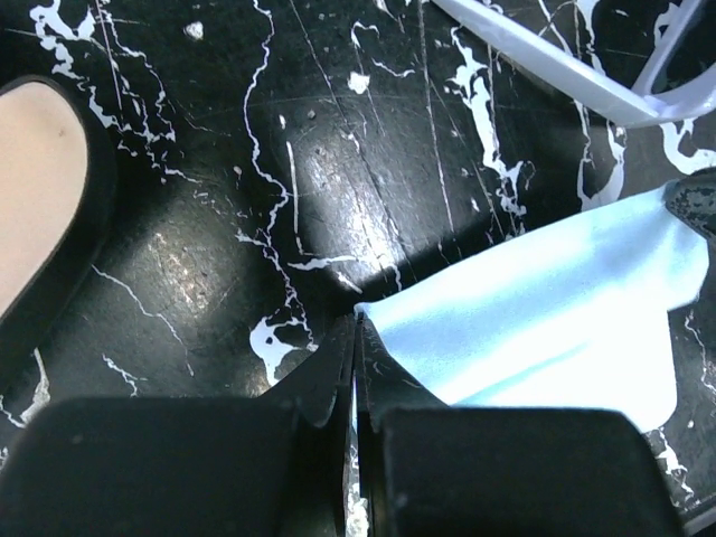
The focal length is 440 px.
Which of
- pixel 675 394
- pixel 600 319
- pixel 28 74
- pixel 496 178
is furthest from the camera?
pixel 675 394

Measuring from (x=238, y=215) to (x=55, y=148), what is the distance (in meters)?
0.051

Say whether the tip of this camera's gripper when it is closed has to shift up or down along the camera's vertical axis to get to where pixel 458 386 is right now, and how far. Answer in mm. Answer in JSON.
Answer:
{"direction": "down", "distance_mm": 25}

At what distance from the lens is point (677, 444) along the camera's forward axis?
209 millimetres

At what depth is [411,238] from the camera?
153mm

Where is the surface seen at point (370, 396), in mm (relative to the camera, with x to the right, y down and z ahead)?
(2, 23, 82)

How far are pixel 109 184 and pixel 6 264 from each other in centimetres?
6.7

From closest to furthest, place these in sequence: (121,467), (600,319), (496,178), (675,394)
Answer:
1. (121,467)
2. (496,178)
3. (600,319)
4. (675,394)

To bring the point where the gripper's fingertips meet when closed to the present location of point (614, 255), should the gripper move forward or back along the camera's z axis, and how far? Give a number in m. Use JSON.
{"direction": "forward", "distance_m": 0.020}

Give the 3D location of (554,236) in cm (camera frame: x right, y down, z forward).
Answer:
(7.2, -1.3, 16.1)

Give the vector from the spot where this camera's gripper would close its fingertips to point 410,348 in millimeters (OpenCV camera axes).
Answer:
(21, 9, 13)

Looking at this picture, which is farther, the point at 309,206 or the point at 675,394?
the point at 675,394

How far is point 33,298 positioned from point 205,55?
0.264ft

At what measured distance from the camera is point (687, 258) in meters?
0.176

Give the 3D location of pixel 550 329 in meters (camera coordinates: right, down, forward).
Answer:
(0.075, 0.022, 0.170)

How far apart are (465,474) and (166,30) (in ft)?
0.449

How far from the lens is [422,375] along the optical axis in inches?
6.52

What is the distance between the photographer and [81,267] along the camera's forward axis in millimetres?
91

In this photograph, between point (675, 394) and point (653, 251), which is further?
point (675, 394)

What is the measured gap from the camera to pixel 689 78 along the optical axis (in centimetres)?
15.6

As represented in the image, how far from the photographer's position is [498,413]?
0.111ft

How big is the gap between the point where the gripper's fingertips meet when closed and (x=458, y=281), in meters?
0.042

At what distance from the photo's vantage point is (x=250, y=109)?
131 mm

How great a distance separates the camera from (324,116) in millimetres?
136

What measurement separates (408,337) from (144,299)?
0.091 metres

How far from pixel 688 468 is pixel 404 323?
0.177m

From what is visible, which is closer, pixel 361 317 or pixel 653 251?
pixel 361 317
